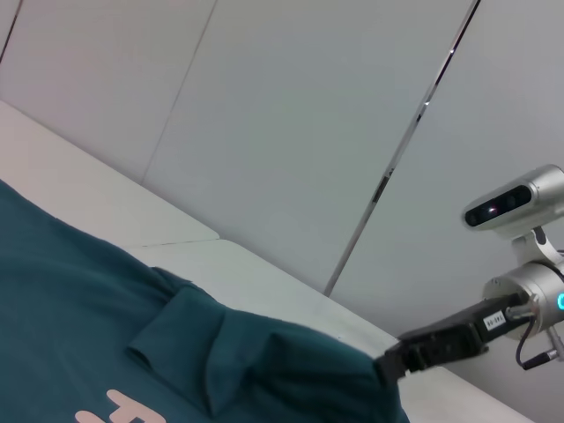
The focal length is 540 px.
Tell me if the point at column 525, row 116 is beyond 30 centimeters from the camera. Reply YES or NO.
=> YES
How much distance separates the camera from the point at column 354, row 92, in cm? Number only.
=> 79.8
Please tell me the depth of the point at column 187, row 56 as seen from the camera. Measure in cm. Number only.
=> 89.8
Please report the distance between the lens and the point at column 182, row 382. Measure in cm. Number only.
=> 40.1
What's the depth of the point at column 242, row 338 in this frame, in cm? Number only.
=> 42.8
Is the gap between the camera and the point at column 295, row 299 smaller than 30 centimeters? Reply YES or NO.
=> NO
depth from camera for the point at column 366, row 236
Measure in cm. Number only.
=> 80.3
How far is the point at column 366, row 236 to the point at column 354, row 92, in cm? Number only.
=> 21.4
